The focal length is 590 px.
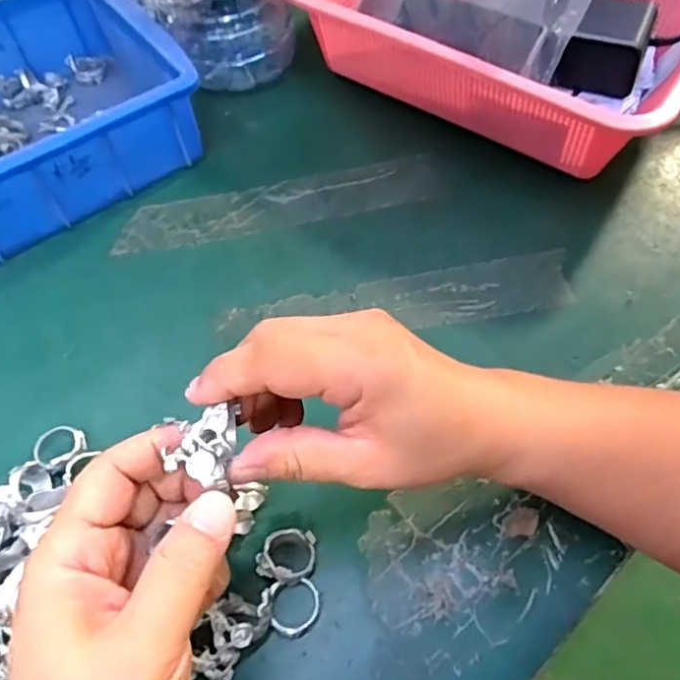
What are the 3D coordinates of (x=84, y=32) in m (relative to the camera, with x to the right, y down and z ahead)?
(-0.208, -0.251, 0.485)

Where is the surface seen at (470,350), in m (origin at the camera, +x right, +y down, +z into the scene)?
(0.083, 0.007, 0.369)

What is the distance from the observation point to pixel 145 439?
233mm

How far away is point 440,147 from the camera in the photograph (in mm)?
457

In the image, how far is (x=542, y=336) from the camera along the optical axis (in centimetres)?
36.7

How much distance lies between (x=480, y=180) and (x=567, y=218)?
0.228 feet

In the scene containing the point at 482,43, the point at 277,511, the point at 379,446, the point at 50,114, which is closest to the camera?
the point at 379,446

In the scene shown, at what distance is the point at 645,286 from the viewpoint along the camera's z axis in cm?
38.2

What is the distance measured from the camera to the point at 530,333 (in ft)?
1.208

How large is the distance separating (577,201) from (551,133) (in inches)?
2.25

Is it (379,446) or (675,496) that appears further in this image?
(675,496)

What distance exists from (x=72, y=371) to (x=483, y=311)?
25.7cm

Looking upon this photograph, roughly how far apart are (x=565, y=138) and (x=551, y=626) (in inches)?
11.66

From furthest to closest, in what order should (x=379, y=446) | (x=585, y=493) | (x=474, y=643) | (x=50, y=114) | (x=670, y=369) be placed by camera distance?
(x=50, y=114) → (x=670, y=369) → (x=474, y=643) → (x=585, y=493) → (x=379, y=446)

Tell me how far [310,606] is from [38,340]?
0.767ft

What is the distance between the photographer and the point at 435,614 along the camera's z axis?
290 millimetres

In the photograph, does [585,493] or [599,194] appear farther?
[599,194]

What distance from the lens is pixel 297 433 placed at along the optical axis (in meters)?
0.232

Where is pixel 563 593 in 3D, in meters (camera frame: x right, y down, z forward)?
(0.111, 0.126, 0.294)

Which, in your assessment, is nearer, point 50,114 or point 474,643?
point 474,643

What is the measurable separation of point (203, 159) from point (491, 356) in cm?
26.2

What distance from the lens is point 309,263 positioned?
402 mm

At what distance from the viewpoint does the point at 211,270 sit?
1.306ft
